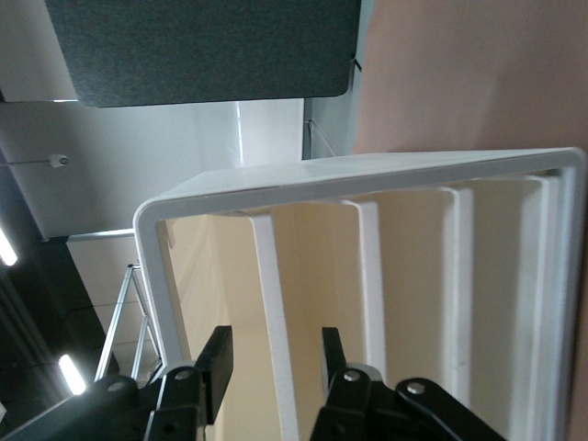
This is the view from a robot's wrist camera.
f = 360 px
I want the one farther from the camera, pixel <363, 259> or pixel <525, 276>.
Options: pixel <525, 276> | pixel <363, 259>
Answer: pixel <525, 276>
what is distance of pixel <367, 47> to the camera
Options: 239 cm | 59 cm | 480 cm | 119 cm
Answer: 59 cm
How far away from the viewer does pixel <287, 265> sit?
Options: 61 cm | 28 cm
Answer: 28 cm
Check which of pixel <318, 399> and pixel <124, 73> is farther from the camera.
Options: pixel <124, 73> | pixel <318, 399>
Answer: pixel <124, 73>
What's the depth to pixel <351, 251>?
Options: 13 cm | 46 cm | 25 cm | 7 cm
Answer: 25 cm
